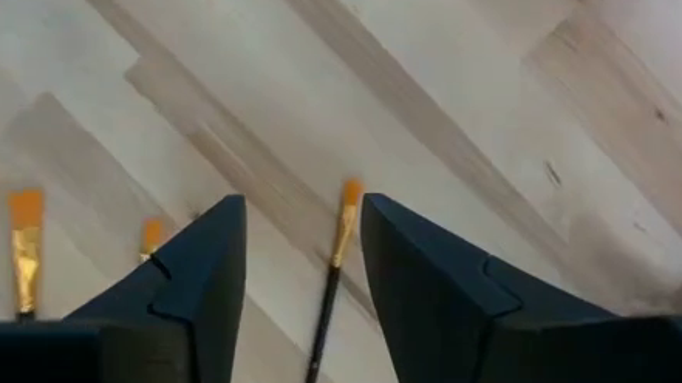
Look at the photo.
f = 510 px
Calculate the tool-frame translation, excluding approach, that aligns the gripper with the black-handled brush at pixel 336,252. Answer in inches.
right by 0.9 in, down by 3.3 in

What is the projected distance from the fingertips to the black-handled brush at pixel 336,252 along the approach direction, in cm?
11.0 cm

